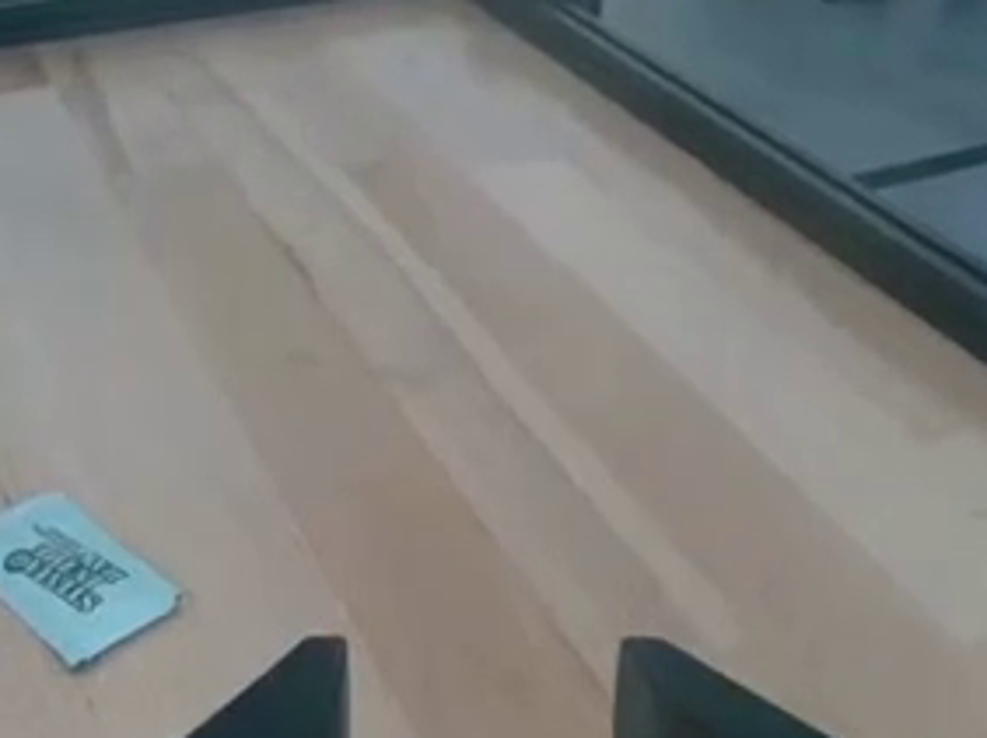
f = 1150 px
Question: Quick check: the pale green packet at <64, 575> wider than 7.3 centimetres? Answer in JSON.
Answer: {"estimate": false}

